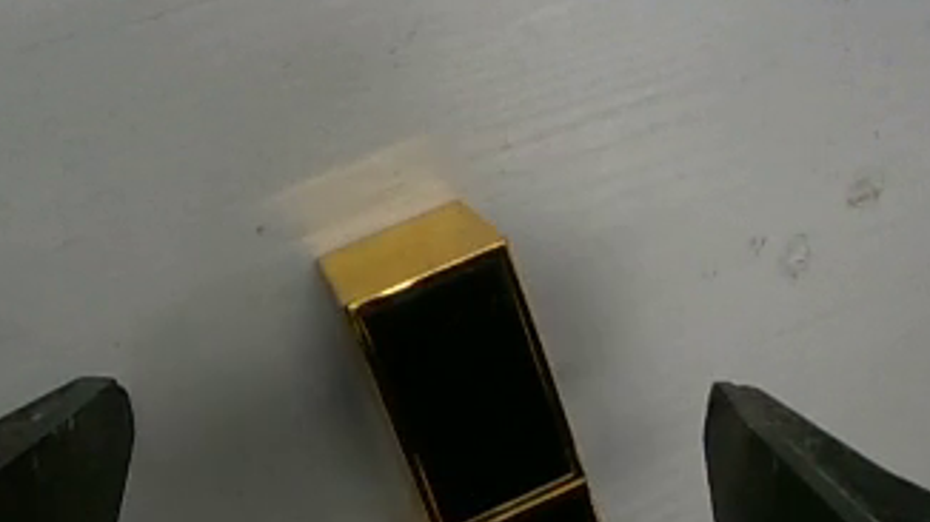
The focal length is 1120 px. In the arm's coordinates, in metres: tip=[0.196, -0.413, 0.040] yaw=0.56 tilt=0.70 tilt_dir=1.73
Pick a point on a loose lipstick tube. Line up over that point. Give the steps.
Loose lipstick tube: pixel (483, 457)
Where the gripper would land: (411, 408)
Gap right in the picture ≈ 0.009 m
Gap up in the picture ≈ -0.007 m
Picture right, in the arm's axes = (cos(yaw), sin(yaw)) = (cos(0.56), sin(0.56)) = (0.847, 0.531)
Picture up, in the arm's axes = (-sin(yaw), cos(yaw)) = (-0.531, 0.847)
Move = gap right × picture right + gap up × picture up = 0.009 × (0.847, 0.531) + (-0.007) × (-0.531, 0.847) = (0.011, -0.001) m
New position = tip + move = (0.196, -0.413) + (0.011, -0.001) = (0.207, -0.414) m
Distance to move = √(0.011² + (-0.001)²) = 0.011 m
Lined up to begin with (within 0.02 m)? 0.011 < 0.02, so yes
